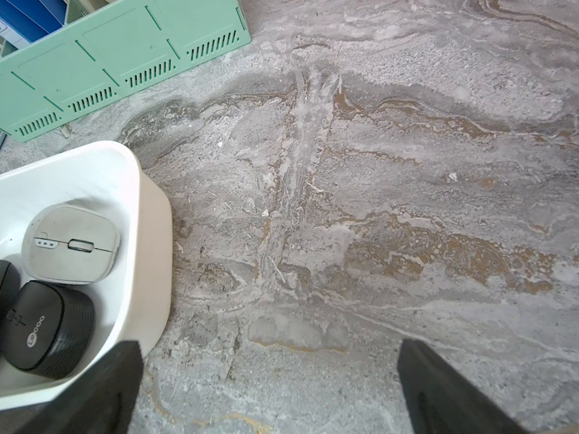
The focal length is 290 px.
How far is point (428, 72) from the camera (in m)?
0.253
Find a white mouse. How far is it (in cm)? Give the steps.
Pixel: (72, 240)
Endpoints: (25, 236), (116, 253)
Span in pixels = sqrt((116 - 25)^2 + (253 - 236)^2) = 93 px
True span ≈ 7.8 cm
Distance = focal length * true span / span in pixels = 290 * 7.8 / 93 = 24.3 cm
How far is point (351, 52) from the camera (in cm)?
28.6
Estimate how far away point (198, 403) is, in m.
0.201
